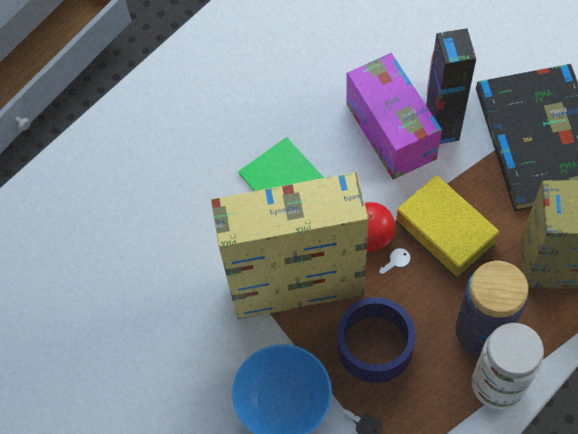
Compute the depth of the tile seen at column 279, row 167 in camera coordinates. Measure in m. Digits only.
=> 1.40
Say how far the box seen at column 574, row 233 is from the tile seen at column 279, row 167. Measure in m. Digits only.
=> 0.41
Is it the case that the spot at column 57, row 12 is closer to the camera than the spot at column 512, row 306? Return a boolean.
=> False
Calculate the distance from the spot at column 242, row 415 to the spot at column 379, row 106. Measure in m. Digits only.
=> 0.42
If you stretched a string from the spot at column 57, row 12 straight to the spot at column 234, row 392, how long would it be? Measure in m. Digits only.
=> 1.41
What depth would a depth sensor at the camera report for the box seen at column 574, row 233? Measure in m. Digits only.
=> 1.17
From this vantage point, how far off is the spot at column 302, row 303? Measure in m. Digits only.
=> 1.30
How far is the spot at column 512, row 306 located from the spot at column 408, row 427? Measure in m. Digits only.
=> 0.21
